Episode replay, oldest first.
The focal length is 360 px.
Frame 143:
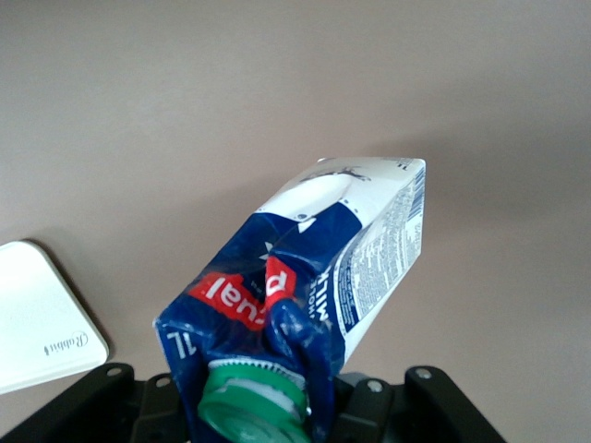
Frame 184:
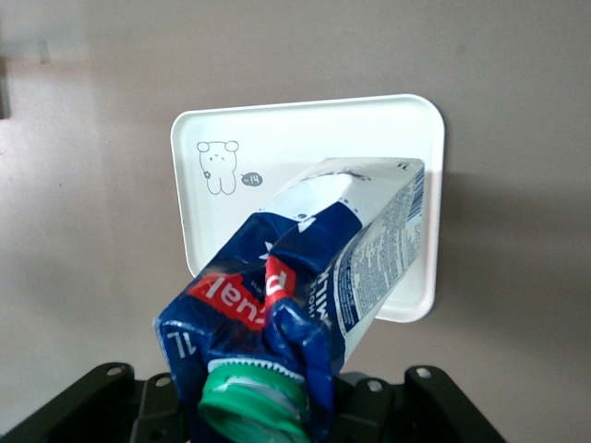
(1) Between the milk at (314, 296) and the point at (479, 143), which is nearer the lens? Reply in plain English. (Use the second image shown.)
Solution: Of the point at (479, 143) and the milk at (314, 296), the one in front from the camera's view is the milk at (314, 296).
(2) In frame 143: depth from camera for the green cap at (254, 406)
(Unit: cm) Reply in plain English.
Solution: The green cap at (254, 406) has a depth from the camera of 9 cm.
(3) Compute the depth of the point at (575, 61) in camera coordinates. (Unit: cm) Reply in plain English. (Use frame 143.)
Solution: The distance between the camera and the point at (575, 61) comes out to 34 cm.
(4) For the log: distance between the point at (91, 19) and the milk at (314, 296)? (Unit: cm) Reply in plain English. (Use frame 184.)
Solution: In the real scene, the point at (91, 19) and the milk at (314, 296) are separated by 52 cm, point to point.
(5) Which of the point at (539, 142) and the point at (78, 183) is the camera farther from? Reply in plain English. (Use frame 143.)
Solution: Of the point at (539, 142) and the point at (78, 183), the more remote from the camera is the point at (78, 183).
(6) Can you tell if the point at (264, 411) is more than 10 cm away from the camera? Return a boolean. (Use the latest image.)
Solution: False
